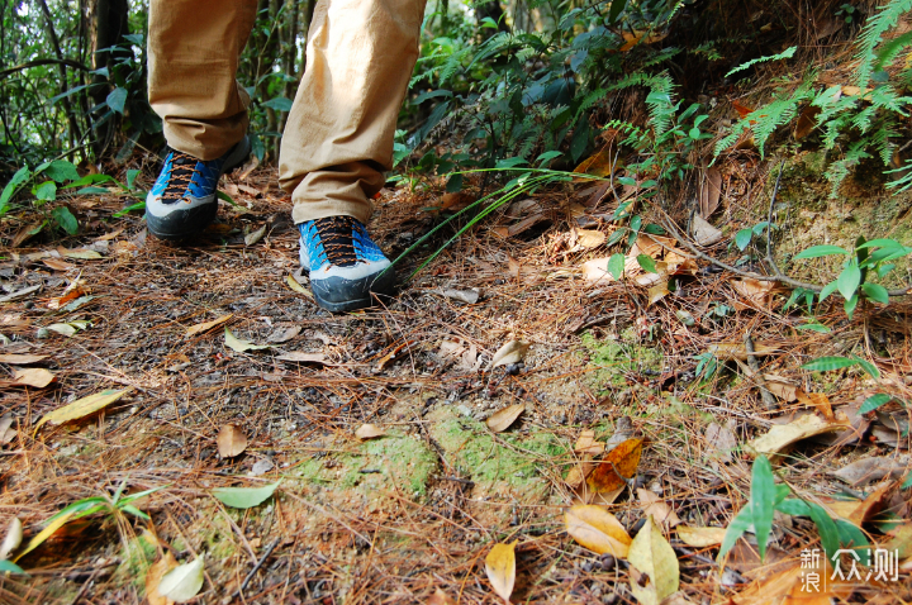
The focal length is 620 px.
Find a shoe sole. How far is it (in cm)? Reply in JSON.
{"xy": [198, 214], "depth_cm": 89.2}
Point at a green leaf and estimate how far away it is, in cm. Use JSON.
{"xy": [763, 501], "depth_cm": 39.9}
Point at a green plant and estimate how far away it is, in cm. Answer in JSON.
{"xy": [791, 506], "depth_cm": 41.2}
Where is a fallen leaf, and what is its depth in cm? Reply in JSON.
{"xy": [792, 434], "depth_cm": 50.6}
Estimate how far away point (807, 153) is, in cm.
67.9
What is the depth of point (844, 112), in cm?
62.7
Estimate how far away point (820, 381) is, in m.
0.551
